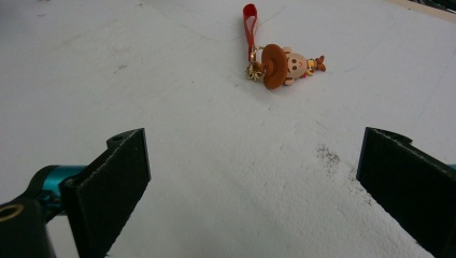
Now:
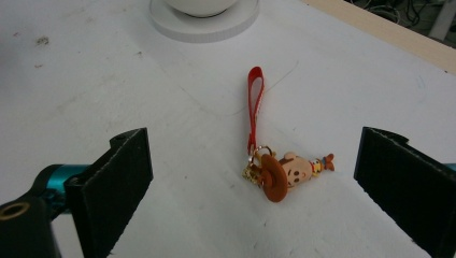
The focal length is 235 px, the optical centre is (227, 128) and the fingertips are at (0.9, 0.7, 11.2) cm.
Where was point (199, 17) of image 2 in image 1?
out of view
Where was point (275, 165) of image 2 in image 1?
[276, 49]
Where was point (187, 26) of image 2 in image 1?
out of view
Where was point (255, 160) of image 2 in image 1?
[256, 58]
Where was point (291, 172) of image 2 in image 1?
[290, 59]
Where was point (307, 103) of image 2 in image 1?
[296, 30]
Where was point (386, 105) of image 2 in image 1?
[363, 31]
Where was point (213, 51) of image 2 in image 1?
[209, 1]
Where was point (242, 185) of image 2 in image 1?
[245, 84]
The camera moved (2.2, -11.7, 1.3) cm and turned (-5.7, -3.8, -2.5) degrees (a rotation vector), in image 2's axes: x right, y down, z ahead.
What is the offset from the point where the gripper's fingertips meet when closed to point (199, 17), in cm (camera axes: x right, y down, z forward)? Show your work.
Match in image 1: out of view, so can't triangulate
Depth ≈ 32.2 cm
Right of the camera = (x - centre x) * depth / focal length = (199 - 227) * 32.2 / 235 = -3.8 cm
Down from the camera = (y - centre y) * depth / focal length = (17 - 128) * 32.2 / 235 = -15.2 cm
Offset = (right, down, depth) - fingertips = (-3.8, -15.2, 32.2) - (0.9, 0.7, 11.2) = (-4.7, -15.9, 21.0) cm
Would closing now pinch that exact spot? no
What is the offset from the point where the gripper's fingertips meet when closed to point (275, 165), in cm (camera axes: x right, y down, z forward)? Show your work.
Match in image 1: (276, 49)
Lens distortion: small
Without the rotation = (276, 49) rotated by (5.7, 3.8, 2.5) degrees = (299, 23)
Disparity in y = 23 - 165 = -142 px
Pixels from centre = 23 - 128 = -105 px
Depth = (focal length * move down - pixels from centre * move ahead) / disparity = (235 * (-11.7) - (-105) * 1.3) / (-142) = (-2749.5 - (-136.5)) / (-142) = -2613 / (-142) = 18.4 cm
Right of the camera = (x - centre x) * depth / focal length = (275 - 227) * 18.4 / 235 = 3.8 cm
Down from the camera = (y - centre y) * depth / focal length = (165 - 128) * 18.4 / 235 = 2.9 cm
Offset = (right, down, depth) - fingertips = (3.8, 2.9, 18.4) - (0.9, 0.7, 11.2) = (2.9, 2.2, 7.2) cm
Would closing now pinch that exact spot? no
